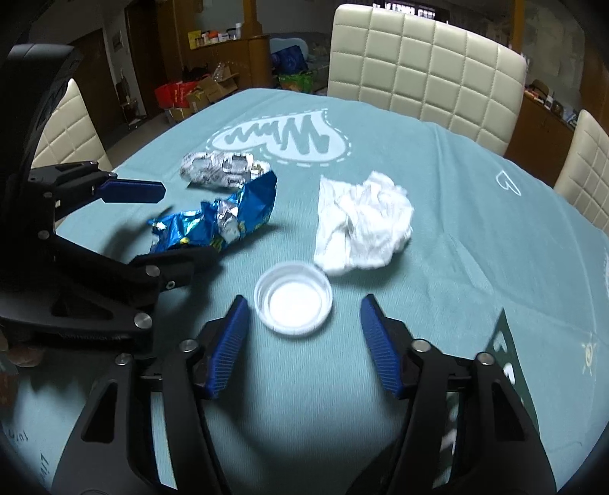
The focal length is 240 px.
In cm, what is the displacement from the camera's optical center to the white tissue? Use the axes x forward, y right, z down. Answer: (12.5, 3.3, -1.2)
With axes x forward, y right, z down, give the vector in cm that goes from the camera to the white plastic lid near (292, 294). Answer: (12.5, -0.6, 2.7)
